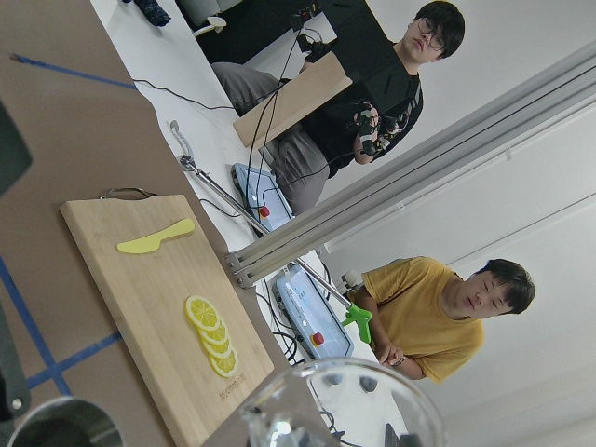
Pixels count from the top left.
| pixel (529, 389) depth (from camera) | 250 cm. |
| distance camera to pixel (404, 304) | 178 cm. |
| nearer of pixel (209, 251) and pixel (51, 125) | Pixel (51, 125). |
| depth of pixel (185, 75) | 130 cm. |
| pixel (101, 242) z distance from camera | 53 cm. |
| pixel (146, 325) camera range | 52 cm. |
